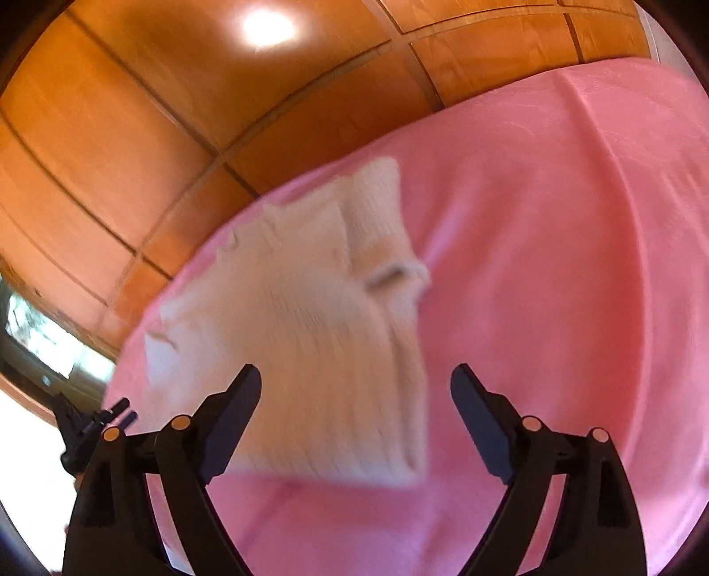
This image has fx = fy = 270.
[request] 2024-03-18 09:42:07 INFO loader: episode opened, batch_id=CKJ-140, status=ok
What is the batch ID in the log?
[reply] The batch ID is CKJ-140.
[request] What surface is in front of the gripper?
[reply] It is a bed or similar surface covered with a pink sheet.
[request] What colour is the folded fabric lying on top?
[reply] Cream or off-white
[request] camera to the point at (361, 301) distance pls
Tell me briefly.
[reply] Roughly 199mm.
[request] Is it the point at (450, 95) or the point at (194, 165) that's farther from the camera? Tell me briefly.
[reply] Looks like the point at (194, 165).
[request] Which is further into the scene, the point at (325, 130) or the pink blanket located at (554, 266)? Tell me briefly.
[reply] Farther: the point at (325, 130)
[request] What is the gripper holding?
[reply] Nothing, it's open and empty
